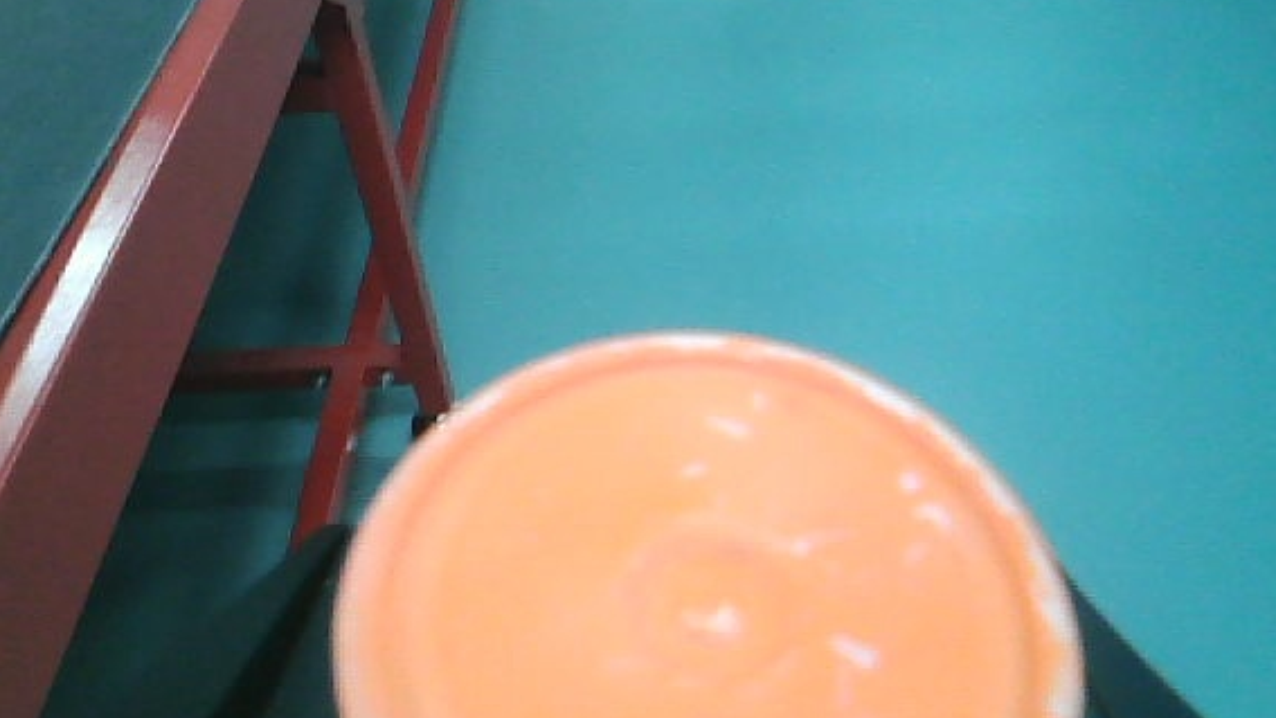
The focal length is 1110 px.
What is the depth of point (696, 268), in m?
1.740
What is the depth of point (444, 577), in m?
0.092
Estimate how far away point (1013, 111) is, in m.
1.926
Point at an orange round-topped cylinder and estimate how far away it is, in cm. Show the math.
Location: (694, 602)
Edges: (340, 599), (1065, 599)
Span in the image = 1065 - 340 = 725 px
True span: about 6.0 cm
Distance from the camera = focal length * true span / span in the image = 1110 * 6.0 / 725 = 9.2 cm
